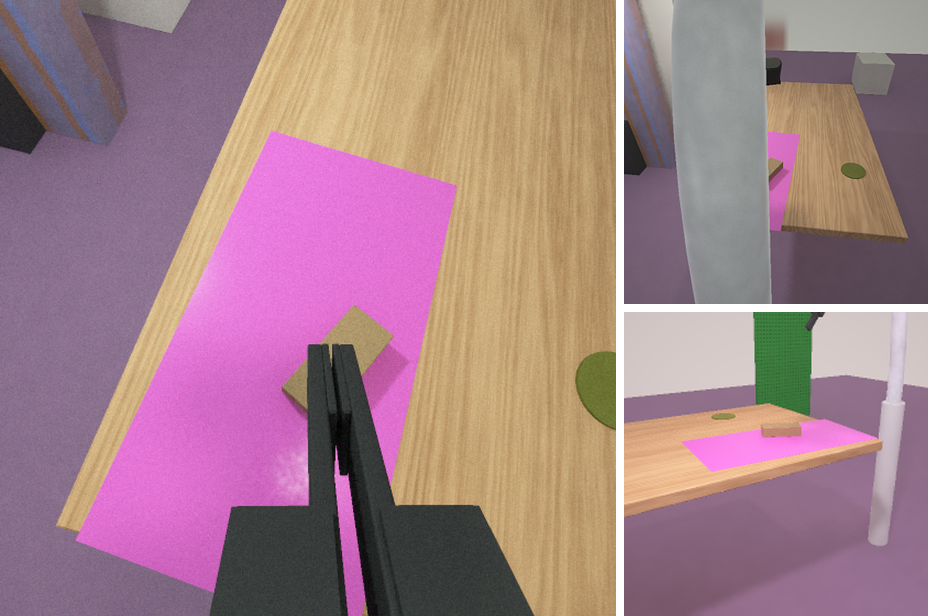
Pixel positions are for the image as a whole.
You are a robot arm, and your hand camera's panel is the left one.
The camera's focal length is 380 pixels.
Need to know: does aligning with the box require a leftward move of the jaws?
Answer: no
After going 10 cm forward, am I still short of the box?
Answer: yes
